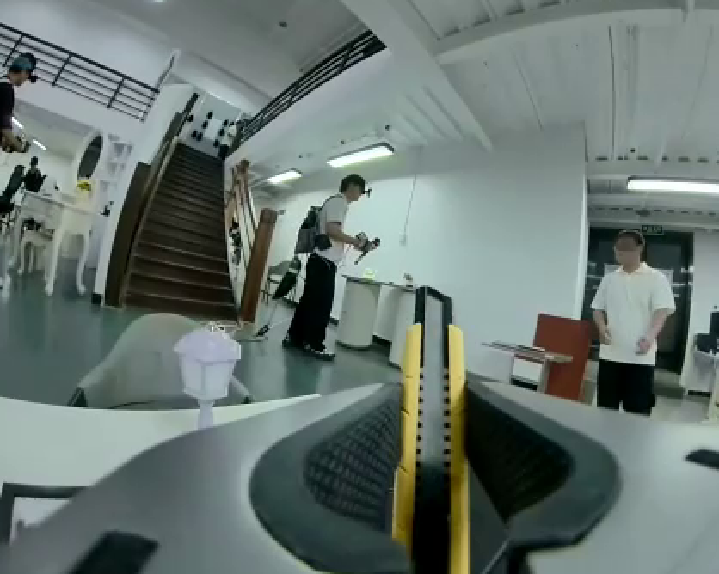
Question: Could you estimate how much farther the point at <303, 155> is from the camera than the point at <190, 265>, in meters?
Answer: 1.04 m

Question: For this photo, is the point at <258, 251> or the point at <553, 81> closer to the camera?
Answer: The point at <553, 81>

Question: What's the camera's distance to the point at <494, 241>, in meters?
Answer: 2.25 m

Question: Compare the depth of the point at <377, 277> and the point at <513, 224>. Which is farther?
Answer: The point at <377, 277>

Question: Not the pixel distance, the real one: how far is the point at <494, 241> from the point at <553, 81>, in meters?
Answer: 1.57 m

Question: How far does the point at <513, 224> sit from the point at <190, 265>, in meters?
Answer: 3.83 m

